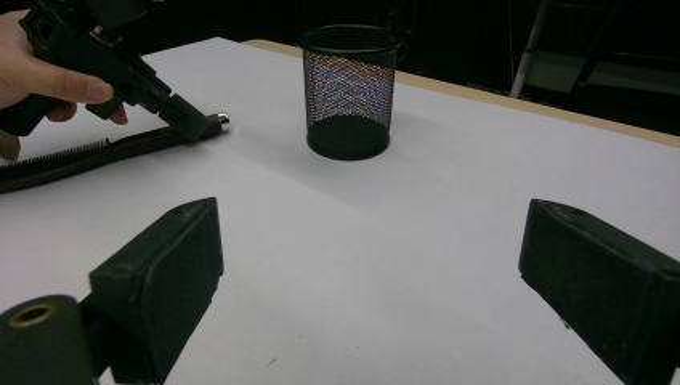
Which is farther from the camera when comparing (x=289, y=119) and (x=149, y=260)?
(x=289, y=119)

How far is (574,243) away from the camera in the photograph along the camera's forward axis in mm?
74

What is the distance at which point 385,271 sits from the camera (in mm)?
221

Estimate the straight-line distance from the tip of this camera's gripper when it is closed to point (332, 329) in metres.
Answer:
0.104

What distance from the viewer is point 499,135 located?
0.360 meters

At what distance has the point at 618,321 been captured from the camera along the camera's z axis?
6.5 centimetres

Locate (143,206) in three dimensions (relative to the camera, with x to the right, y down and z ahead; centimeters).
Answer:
(-15.2, 1.1, 27.0)

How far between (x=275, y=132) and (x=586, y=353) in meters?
0.306

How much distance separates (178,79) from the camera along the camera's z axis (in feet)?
1.575

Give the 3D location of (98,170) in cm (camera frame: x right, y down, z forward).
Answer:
(-21.3, -1.8, 30.7)

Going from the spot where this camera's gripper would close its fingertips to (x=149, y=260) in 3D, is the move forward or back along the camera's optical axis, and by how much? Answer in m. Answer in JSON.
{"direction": "back", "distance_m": 0.049}

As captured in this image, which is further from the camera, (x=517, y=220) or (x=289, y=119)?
(x=289, y=119)

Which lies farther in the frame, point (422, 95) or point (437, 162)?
point (422, 95)

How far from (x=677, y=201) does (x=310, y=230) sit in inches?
11.54

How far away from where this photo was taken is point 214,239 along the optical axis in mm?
91

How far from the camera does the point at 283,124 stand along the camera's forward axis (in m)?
0.379

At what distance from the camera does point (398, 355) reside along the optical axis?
0.585 ft

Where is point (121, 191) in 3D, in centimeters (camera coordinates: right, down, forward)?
(-17.9, 0.0, 28.4)

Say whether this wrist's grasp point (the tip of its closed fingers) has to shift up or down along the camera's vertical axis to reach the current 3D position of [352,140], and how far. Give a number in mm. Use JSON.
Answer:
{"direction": "up", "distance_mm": 52}

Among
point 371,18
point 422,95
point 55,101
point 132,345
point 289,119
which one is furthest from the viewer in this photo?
point 371,18

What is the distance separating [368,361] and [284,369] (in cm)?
4.2

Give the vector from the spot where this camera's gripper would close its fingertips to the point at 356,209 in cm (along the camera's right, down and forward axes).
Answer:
(0.5, 0.7, 15.5)

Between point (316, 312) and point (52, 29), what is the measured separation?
0.261m

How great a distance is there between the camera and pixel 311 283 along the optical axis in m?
0.214

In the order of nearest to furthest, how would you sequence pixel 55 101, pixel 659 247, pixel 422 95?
1. pixel 659 247
2. pixel 55 101
3. pixel 422 95

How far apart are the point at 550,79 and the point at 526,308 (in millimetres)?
1586

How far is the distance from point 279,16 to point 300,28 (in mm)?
130
